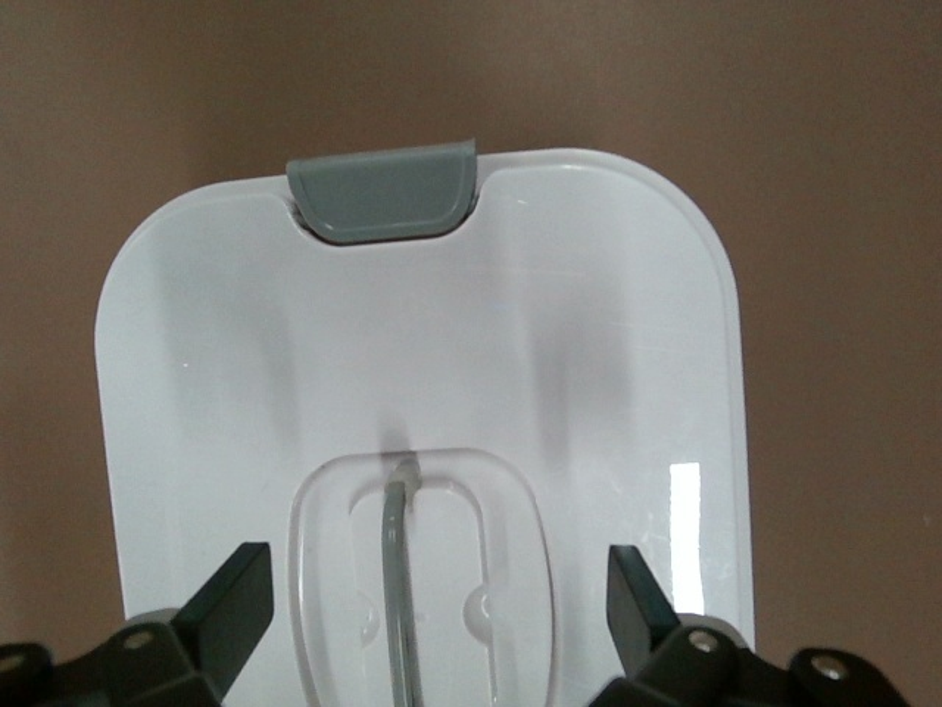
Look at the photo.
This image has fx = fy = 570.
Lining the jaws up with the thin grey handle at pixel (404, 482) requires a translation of 1.5 centimetres left and 1.5 centimetres up.
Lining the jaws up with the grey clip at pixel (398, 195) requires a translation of 1.6 centimetres left and 11.5 centimetres up.
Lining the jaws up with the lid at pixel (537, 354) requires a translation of 3.2 centimetres right and 6.1 centimetres up.
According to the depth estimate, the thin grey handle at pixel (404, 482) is 20.2 centimetres from the camera.
